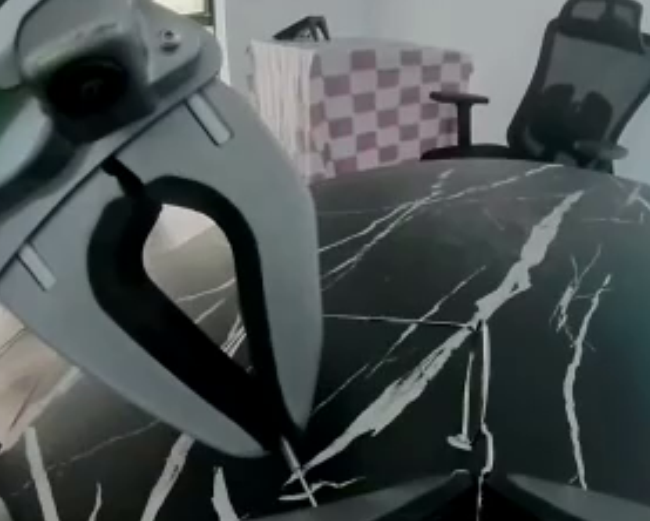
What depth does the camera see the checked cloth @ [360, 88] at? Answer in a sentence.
It's about 1159mm away.
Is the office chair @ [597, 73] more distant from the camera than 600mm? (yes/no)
yes
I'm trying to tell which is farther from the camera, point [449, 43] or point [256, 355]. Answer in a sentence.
Point [449, 43] is more distant.
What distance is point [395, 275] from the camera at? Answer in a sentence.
I'd say 240mm.
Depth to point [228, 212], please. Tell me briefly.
Approximately 116mm.
